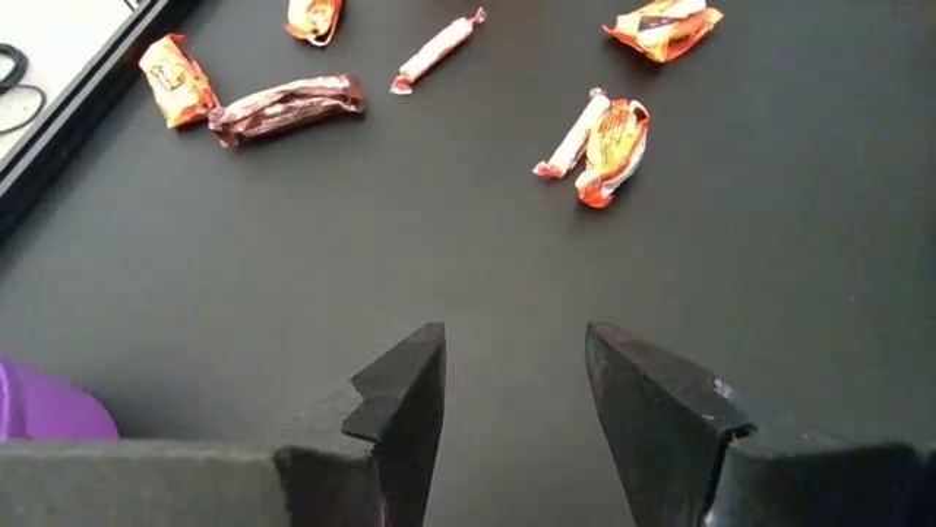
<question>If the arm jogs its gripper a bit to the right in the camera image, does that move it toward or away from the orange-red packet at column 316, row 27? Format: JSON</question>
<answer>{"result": "away from"}</answer>
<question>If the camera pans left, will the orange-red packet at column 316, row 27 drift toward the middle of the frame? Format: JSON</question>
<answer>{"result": "yes"}</answer>
